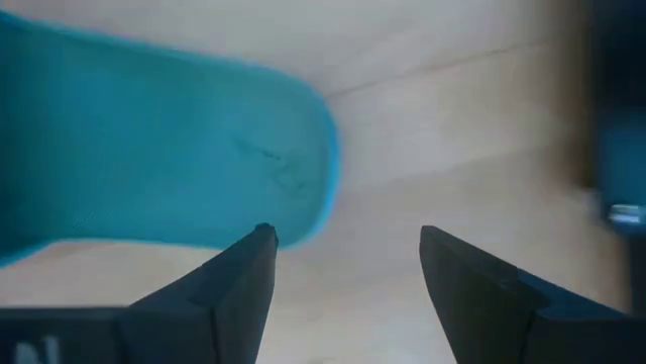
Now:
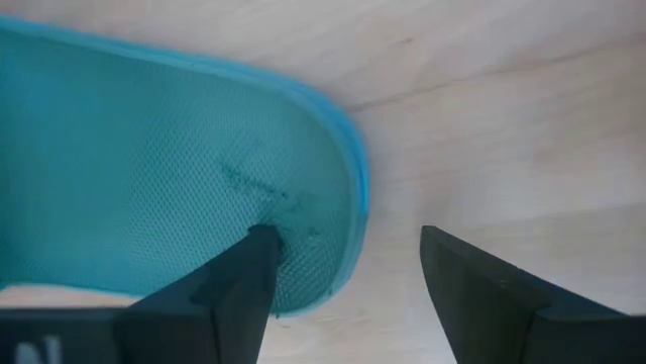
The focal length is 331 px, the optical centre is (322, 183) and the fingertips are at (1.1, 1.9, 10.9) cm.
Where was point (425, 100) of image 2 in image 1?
[373, 89]
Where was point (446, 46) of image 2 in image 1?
[387, 52]
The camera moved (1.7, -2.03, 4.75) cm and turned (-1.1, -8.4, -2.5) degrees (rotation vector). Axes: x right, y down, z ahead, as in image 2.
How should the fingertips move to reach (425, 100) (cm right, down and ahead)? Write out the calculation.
Same point in image 1: (373, 89)
Lens distortion: small
Without the rotation = (373, 89) rotated by (1.1, 8.4, 2.5) degrees = (429, 82)
Disparity in y = 82 - 100 = -18 px
Pixels from centre = 82 - 183 = -101 px
Depth = (focal length × move down - pixels from centre × move ahead) / disparity = (331 × (-2.03) - (-101) × 4.75) / (-18) = (-671.93 - (-479.75)) / (-18) = -192.18 / (-18) = 10.7 cm
Right of the camera = (x - centre x) × depth / focal length = (425 - 322) × 10.7 / 331 = 3.3 cm
Down from the camera = (y - centre y) × depth / focal length = (100 - 183) × 10.7 / 331 = -2.7 cm
From the fingertips = (right, down, depth) - fingertips = (3.3, -2.7, 10.7) - (1.1, 1.9, 10.9) = (2.2, -4.6, -0.2) cm
Between the fingers? no
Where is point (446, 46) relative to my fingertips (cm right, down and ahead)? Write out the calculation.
Same point in image 1: (387, 52)
Lens distortion: small
Without the rotation = (387, 52) rotated by (1.1, 8.4, 2.5) degrees = (446, 43)
Disparity in y = 43 - 46 = -3 px, too small to triangulate
Estimated depth ≈ 9.7 cm
Right of the camera = (x - centre x) × depth / focal length = (446 - 322) × 9.7 / 331 = 3.6 cm
Down from the camera = (y - centre y) × depth / focal length = (46 - 183) × 9.7 / 331 = -4.0 cm
From the fingertips = (right, down, depth) - fingertips = (3.6, -4.0, 9.7) - (1.1, 1.9, 10.9) = (2.5, -5.9, -1.2) cm
Between the fingers? no
